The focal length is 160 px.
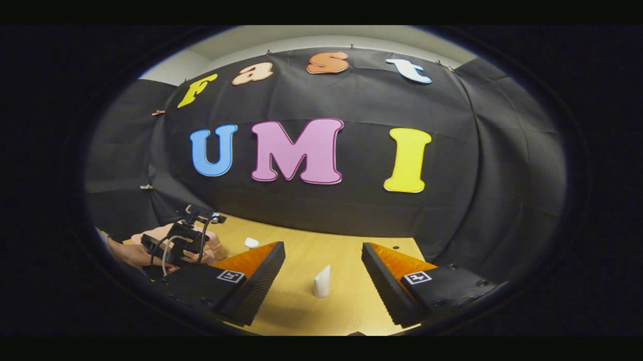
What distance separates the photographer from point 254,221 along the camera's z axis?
740mm

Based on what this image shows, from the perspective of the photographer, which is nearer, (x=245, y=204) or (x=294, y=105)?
(x=294, y=105)

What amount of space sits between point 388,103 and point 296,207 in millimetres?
628

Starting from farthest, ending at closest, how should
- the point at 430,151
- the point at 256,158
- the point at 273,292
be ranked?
the point at 256,158, the point at 430,151, the point at 273,292

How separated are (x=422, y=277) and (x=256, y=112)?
75.7cm

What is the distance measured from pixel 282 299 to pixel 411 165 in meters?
0.661

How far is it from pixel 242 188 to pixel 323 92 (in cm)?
61.6

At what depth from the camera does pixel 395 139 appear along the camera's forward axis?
507 mm

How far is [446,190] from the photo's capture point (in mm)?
496

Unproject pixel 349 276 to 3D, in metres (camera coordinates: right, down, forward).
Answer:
(0.087, 0.328, 0.373)

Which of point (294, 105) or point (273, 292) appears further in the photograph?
point (294, 105)

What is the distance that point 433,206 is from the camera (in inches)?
20.60

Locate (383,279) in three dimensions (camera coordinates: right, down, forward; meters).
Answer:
(0.042, 0.073, 0.075)

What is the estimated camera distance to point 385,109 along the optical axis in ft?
1.614

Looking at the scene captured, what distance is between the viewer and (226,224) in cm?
69.5

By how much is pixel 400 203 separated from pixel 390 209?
53 millimetres

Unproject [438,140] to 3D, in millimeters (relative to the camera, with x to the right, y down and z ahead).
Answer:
(482, -205, 465)

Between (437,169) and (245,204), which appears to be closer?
(437,169)

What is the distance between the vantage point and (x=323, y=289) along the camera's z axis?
10.71 inches

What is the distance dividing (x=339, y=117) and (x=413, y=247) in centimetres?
67.8

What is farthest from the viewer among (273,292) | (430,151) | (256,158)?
(256,158)

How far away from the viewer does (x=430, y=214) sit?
0.533 meters

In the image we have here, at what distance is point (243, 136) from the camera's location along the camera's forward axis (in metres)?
0.609
